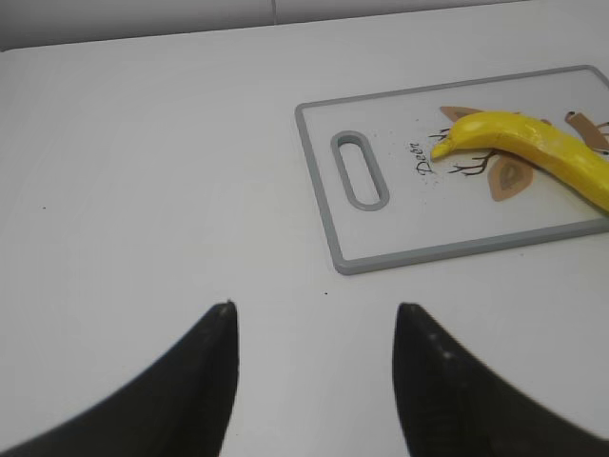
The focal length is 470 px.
To push the cutting board near (x=396, y=208) out of the shot without it ever being centred, should the camera turn left or right? Answer in JSON. Answer: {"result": "left"}
Is the strip of image to the left of the banana near (x=520, y=135) wider than the strip to its right? Answer in JSON. Answer: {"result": "yes"}
